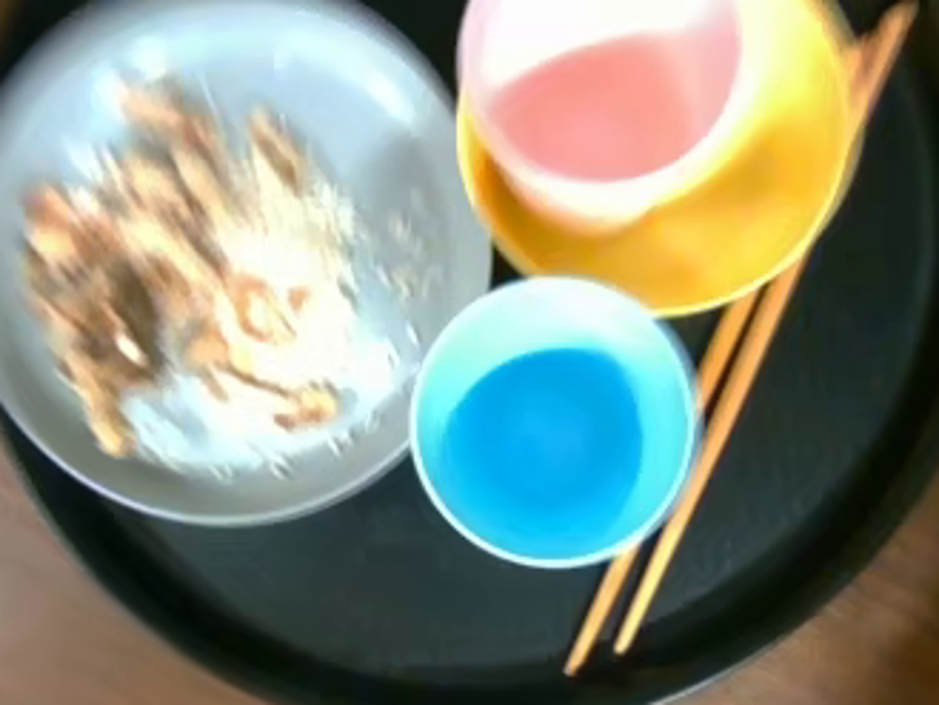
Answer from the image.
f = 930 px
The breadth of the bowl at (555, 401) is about 7.6 cm.
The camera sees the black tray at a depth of 34.2 cm.
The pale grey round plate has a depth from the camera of 33.4 cm.
